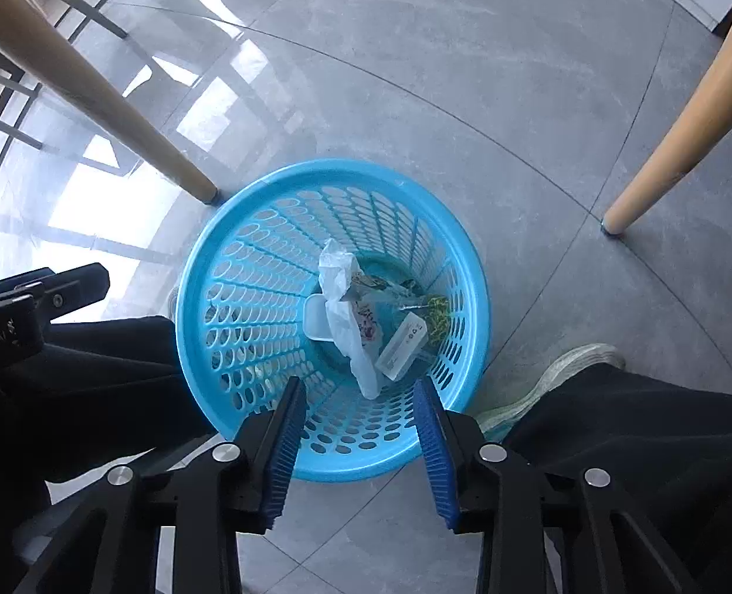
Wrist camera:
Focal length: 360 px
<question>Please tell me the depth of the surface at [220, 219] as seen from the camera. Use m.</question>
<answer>The camera is 0.301 m from the surface at [220, 219].</answer>
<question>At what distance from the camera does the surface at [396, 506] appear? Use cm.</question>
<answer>Estimated at 50.4 cm.</answer>
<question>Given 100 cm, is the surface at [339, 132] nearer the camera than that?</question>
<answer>Yes</answer>
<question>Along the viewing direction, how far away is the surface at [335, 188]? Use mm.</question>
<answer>It's roughly 316 mm from the lens.</answer>
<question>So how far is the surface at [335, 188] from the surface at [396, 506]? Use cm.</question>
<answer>The distance is about 47.5 cm.</answer>
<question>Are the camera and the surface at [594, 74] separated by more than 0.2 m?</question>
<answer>Yes</answer>
